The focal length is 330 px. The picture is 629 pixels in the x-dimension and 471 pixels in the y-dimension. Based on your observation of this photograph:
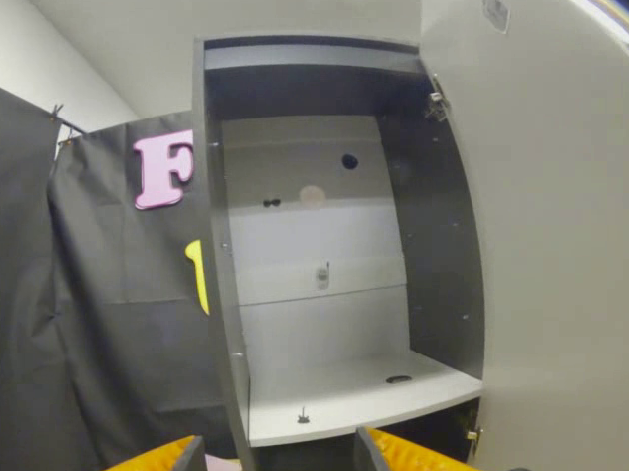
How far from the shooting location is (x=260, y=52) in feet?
1.437

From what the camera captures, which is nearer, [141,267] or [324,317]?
[324,317]

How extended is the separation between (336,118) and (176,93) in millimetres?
2675

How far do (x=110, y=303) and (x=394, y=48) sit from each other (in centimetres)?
109.0

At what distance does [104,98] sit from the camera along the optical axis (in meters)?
1.996

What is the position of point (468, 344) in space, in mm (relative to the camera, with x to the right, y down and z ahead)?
(269, 198, 471)

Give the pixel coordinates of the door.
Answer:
(571, 235)

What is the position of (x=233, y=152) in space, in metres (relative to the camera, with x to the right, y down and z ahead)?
(-0.178, -0.218, 0.692)

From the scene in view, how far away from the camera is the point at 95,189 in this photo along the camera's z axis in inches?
38.60

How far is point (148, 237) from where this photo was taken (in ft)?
3.174

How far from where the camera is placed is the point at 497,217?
15.39 inches

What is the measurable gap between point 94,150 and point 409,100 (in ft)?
3.818

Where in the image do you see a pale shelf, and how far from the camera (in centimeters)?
(357,396), 46.1 centimeters

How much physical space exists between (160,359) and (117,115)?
2.458 metres

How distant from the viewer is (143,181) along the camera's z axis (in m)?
1.041

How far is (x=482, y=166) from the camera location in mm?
405

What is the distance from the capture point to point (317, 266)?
682 mm

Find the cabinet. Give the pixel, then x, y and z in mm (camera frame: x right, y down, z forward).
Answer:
[332,275], at (40, 97, 685)

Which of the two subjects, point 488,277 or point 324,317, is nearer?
point 488,277

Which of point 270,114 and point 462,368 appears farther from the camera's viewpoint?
point 270,114
